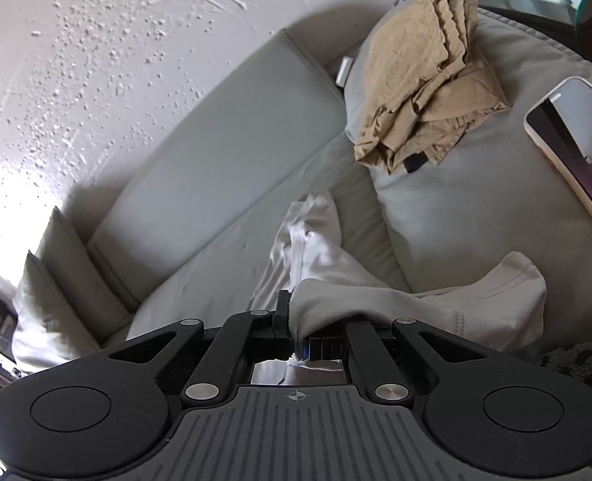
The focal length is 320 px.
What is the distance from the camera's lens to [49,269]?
915 mm

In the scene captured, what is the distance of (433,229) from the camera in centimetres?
30.7

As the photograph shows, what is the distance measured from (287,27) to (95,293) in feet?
3.317

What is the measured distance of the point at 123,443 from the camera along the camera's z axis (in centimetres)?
4.1

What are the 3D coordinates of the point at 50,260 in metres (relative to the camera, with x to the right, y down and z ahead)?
(-0.890, 0.081, 0.911)

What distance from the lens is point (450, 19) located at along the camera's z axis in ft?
0.875

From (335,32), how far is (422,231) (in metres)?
0.621

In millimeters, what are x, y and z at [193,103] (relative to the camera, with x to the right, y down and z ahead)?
(-280, -371, 787)

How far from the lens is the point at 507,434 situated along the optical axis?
0.040m

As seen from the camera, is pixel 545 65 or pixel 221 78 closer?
pixel 545 65

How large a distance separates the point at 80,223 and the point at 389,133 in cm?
116.2

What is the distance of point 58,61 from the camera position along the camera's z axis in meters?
0.636

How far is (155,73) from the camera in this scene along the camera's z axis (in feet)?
2.363

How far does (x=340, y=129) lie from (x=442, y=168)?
0.377 meters

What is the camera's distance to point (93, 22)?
1.924ft

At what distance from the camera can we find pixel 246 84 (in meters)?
0.653

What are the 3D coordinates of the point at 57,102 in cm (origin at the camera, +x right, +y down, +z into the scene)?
(-74.1, -41.7, 72.0)

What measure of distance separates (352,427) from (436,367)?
0.089 feet

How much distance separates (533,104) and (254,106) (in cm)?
57.5

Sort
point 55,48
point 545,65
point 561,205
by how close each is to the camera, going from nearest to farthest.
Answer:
point 561,205 < point 545,65 < point 55,48

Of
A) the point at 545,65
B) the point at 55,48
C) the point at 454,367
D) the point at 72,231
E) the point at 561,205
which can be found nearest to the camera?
the point at 454,367

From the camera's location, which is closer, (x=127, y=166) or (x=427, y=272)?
(x=427, y=272)

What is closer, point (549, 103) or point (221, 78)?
point (549, 103)
